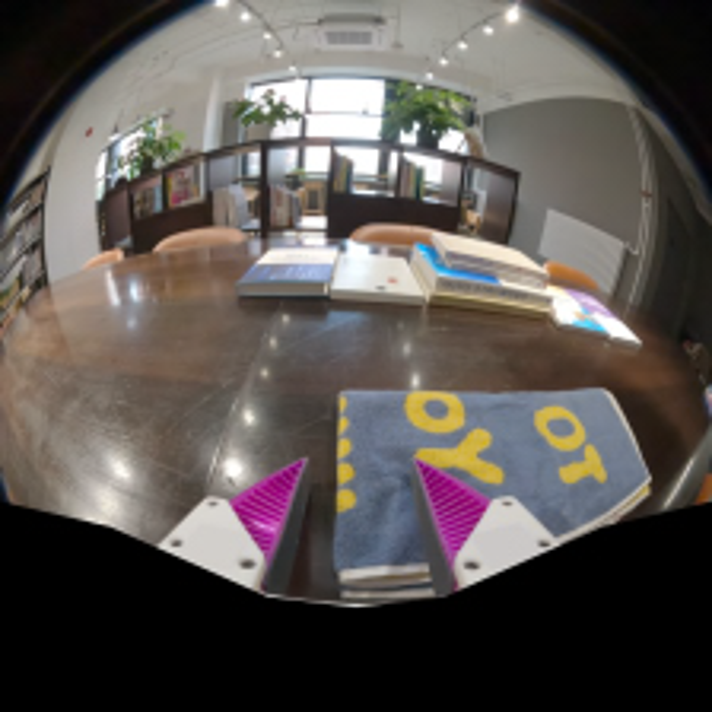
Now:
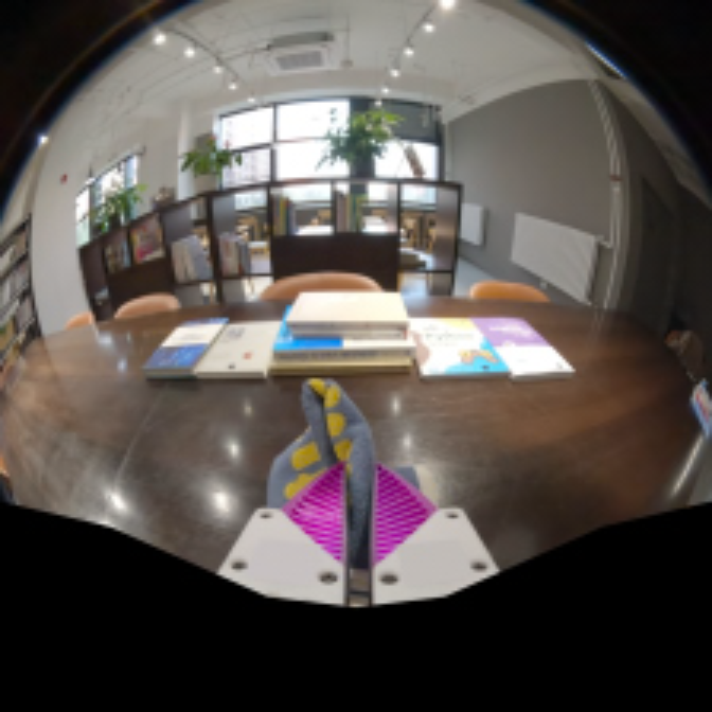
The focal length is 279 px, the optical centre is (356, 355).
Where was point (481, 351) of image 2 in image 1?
[583, 314]
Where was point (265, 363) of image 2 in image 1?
[423, 289]
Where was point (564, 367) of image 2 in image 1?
[635, 340]
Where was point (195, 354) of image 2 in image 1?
[321, 271]
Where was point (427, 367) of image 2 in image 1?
[559, 317]
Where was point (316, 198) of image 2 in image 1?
hidden
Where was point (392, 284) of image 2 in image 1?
hidden
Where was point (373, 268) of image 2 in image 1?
hidden
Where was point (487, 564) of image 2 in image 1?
on the gripper
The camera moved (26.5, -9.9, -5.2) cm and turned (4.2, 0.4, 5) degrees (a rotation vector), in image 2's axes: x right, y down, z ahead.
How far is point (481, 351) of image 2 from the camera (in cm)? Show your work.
Same point in image 1: (583, 314)
Lens distortion: too large to triangulate
Estimated depth ≈ 55.0 cm
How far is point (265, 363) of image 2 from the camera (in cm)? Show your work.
Same point in image 1: (423, 289)
Lens distortion: small
With the camera's turn undone = (423, 289) rotated by (-4.2, -0.4, -5) degrees = (415, 305)
Disparity in x = 415 - 265 = 150 px
Pixels from centre = 415 - 356 = 59 px
Depth = (focal length * move right - pixels from centre * move ahead) / disparity = (279 * 26.5 - 59 * (-5.2)) / 150 = (7393.5 - (-306.8)) / 150 = 7700.3 / 150 = 51.3 cm
